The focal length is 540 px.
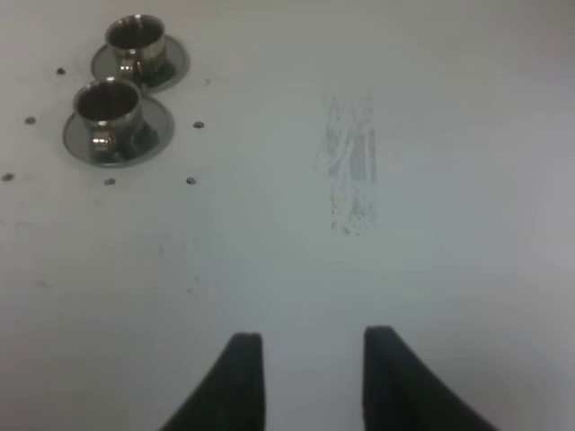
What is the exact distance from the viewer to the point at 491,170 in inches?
17.65

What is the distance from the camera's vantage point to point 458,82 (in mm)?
516

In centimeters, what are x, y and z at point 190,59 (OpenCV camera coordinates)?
(-9.5, -16.1, 54.9)

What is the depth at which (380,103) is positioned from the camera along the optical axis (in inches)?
19.72

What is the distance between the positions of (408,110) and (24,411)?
0.382 m

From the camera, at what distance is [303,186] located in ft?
1.456

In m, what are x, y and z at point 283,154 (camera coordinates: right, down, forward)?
(-0.002, -0.055, 0.465)

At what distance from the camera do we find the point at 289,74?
52.9 centimetres

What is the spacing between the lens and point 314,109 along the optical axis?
1.638ft

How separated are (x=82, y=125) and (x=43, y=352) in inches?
8.20

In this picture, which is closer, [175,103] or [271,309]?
[271,309]

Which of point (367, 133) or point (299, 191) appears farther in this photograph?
point (367, 133)

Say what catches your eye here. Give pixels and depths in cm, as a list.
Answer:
- cups [109, 102]: 46.8 cm

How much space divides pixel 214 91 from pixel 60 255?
0.211 metres

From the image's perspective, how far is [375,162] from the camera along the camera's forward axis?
457 mm

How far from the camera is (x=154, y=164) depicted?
0.463 meters

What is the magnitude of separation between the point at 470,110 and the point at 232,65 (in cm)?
23.2

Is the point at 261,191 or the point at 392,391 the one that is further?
the point at 261,191
